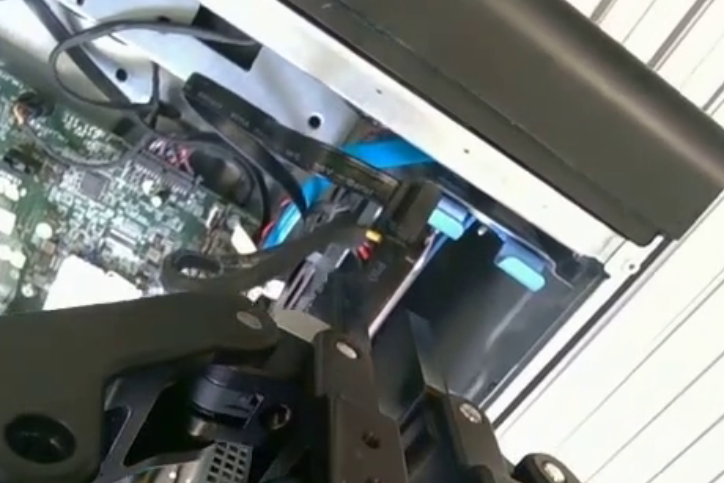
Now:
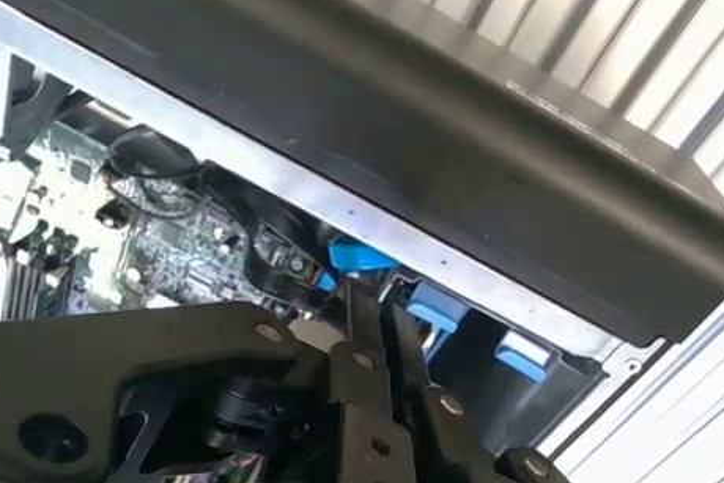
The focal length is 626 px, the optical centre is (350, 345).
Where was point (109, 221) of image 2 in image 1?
[20, 165]
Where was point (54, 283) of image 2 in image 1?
out of view
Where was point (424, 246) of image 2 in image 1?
[449, 133]
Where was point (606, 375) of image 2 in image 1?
[606, 276]
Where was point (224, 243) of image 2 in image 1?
[153, 196]
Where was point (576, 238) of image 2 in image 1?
[595, 129]
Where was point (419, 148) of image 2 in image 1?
[457, 25]
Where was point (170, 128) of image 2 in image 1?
out of view
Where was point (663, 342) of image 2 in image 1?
[661, 239]
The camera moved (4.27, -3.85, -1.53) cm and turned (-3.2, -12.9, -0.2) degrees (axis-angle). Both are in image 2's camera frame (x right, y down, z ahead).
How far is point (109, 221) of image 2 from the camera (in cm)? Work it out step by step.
In image 1: (20, 165)
Lens distortion: small
Corrected for the turn = (20, 165) rotated by (3.2, 12.9, 0.2) degrees = (180, 143)
Disparity in y = 143 - 221 = -78 px
Pixels from centre = 143 - 345 = -202 px
Depth = (focal length * move down - pixels from centre * move ahead) / disparity = (626 * (-3.85) - (-202) * (-1.53)) / (-78) = (-2410.1 - 309.06) / (-78) = -2719.16 / (-78) = 34.9 cm
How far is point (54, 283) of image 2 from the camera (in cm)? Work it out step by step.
In image 1: out of view, so can't triangulate
Depth: about 37.1 cm
